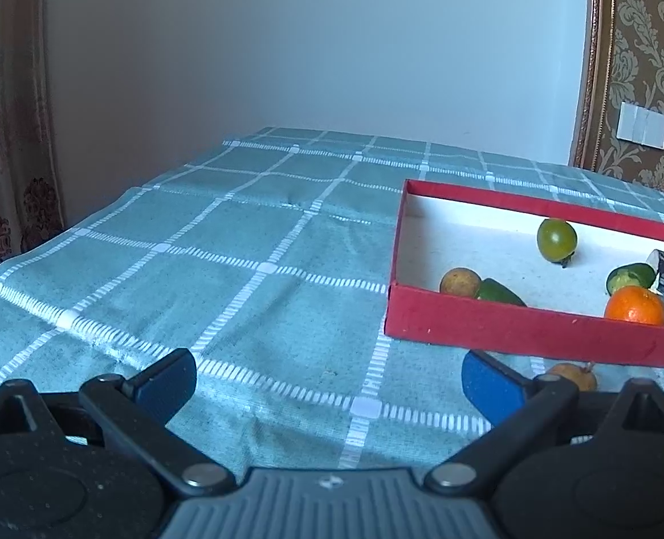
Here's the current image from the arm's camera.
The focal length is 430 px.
Q1. distance camera the brown round fruit at <460, 282>
I need it in cm.
A1. 24.0 cm.

Q2. Distance from camera: which is greater, the red-walled tray at <571, 337> or point <544, 194>?
A2. Point <544, 194>.

Q3. How far are the brown round fruit at <460, 282> and point <73, 343> from each other? I need it in cm.
A3. 22.3 cm.

Q4. is point <237, 216> behind point <357, 269> depth-wise
(Y/N)
A4. Y.

Q5. Depth order question: does point <594, 307> come after point <4, 133> going away from the camera? (Y/N)
A5. N.

Q6. Taking 10 cm as the threshold, is point <73, 343> beyond it from the camera? (Y/N)
A6. Y.

Q7. Where along the depth axis is point <151, 221>, counting from the camera? I need it in cm.
A7. 35.0 cm.

Q8. Point <594, 307> and the red-walled tray at <571, 337>: distance? I need it in cm.
A8. 8.1 cm.

